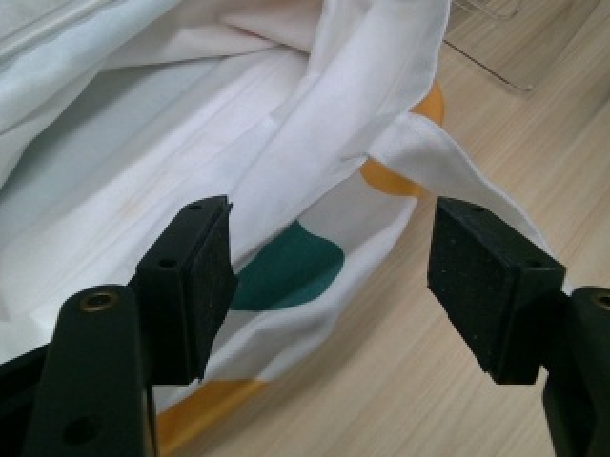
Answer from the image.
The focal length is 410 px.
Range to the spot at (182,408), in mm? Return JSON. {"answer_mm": 151}
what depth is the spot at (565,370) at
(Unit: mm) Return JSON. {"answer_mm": 72}
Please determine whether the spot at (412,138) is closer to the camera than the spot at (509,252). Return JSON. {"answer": false}
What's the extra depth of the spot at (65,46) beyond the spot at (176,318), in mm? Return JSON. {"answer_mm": 111}
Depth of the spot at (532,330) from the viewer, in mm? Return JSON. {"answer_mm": 78}
